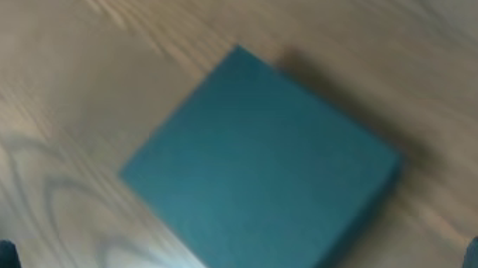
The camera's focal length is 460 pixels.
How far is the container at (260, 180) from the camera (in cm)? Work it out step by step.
Physical size ~ 18.3 cm
Edge pixels: (195, 253), (332, 104)
Size in the image = sqrt((332 - 195)**2 + (253 - 104)**2) = 202 px
Depth = focal length * physical size / size in the image = 460 * 18.3 / 202 = 41.7 cm
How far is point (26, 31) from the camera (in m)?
0.69
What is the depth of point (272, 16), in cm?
58.9
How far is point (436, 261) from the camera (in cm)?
42.5
